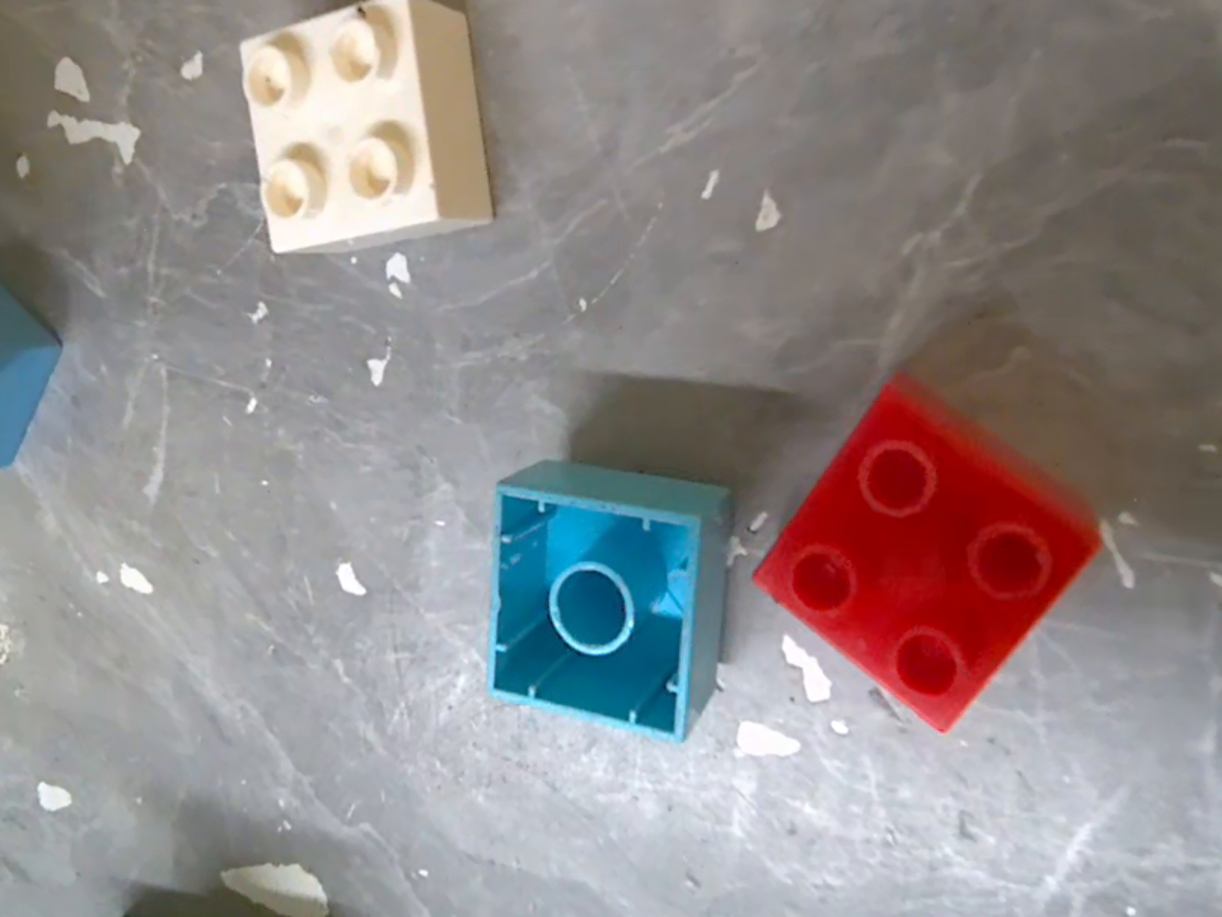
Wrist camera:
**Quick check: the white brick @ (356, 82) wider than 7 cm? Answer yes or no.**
no

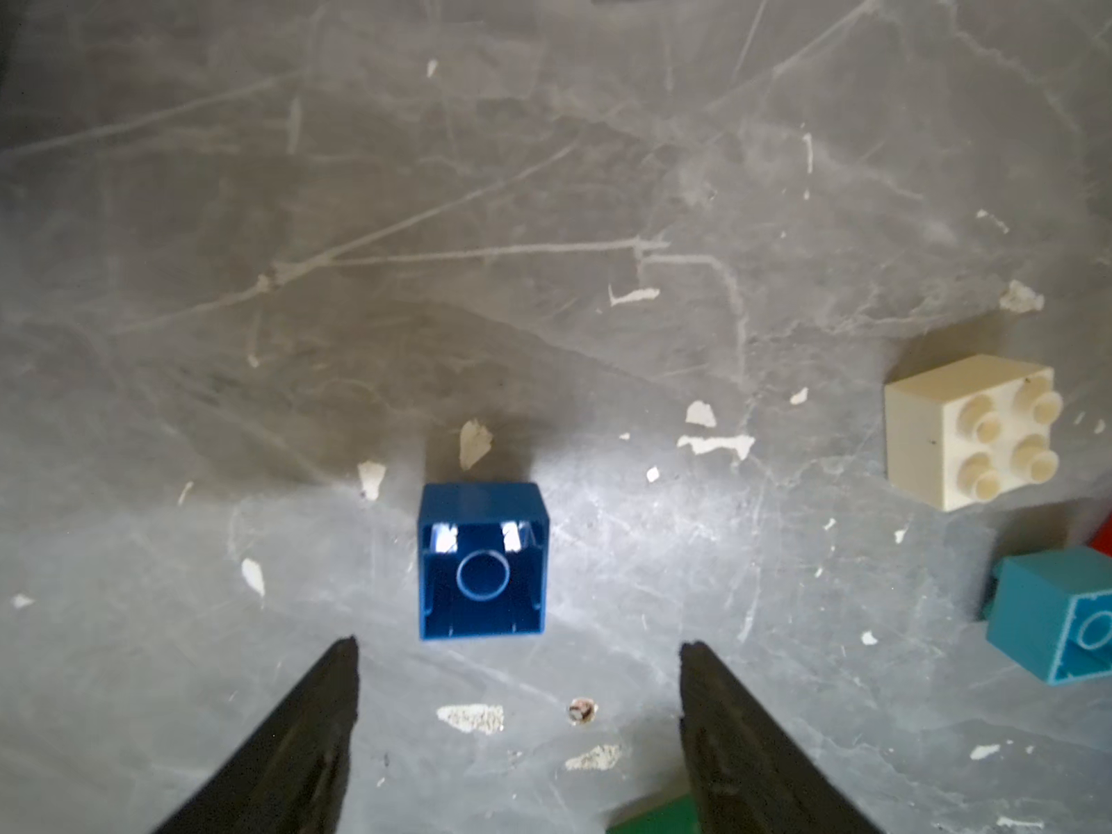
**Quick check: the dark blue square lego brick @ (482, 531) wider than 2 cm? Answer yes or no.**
yes

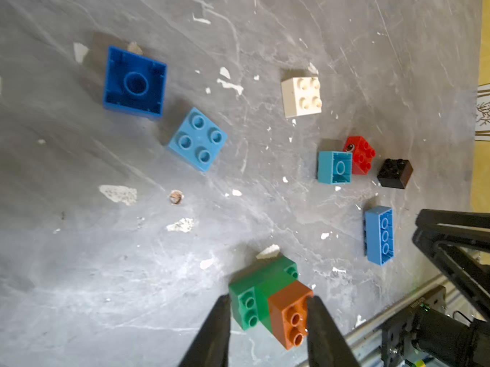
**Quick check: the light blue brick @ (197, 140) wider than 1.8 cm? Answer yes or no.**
yes

